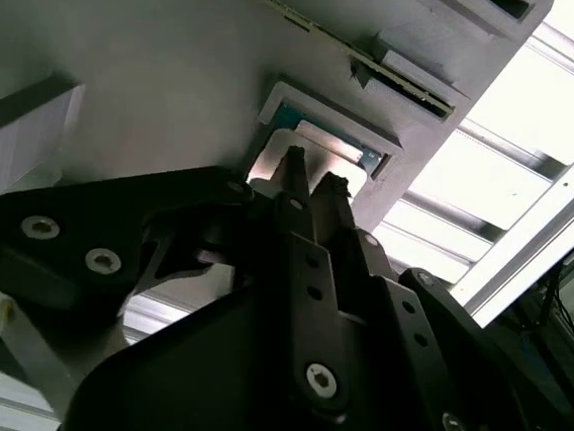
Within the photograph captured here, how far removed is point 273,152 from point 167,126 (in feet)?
0.158

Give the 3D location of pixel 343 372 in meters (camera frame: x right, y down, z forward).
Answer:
(0.009, 0.026, 0.067)

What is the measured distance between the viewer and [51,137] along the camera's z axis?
0.155 metres

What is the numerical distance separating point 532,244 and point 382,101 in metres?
0.115

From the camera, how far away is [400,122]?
163 millimetres

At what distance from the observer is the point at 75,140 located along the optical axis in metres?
0.172

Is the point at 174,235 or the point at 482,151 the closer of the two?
the point at 174,235

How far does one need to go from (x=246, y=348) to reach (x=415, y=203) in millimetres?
144

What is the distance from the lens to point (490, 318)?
23.3 centimetres

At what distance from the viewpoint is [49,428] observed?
1.017 feet

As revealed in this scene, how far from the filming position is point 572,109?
16.7 centimetres

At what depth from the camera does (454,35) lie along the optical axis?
14.7 centimetres

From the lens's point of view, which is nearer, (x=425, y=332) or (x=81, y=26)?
(x=425, y=332)

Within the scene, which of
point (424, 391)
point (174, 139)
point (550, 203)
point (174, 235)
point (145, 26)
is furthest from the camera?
point (550, 203)

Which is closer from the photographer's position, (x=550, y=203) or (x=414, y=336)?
(x=414, y=336)

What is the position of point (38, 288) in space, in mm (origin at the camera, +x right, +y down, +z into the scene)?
(-42, 12, 66)

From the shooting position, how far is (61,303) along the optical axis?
67 mm

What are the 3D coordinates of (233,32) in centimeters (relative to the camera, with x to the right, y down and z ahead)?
(-2.0, -6.8, 14.8)

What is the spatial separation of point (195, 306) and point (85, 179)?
0.300 ft

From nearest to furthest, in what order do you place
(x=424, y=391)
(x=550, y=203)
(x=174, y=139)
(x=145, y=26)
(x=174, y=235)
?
(x=424, y=391) → (x=174, y=235) → (x=145, y=26) → (x=174, y=139) → (x=550, y=203)

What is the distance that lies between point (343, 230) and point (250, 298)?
50 millimetres

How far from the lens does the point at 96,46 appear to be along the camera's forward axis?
15.1 centimetres

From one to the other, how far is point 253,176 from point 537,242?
0.149 m
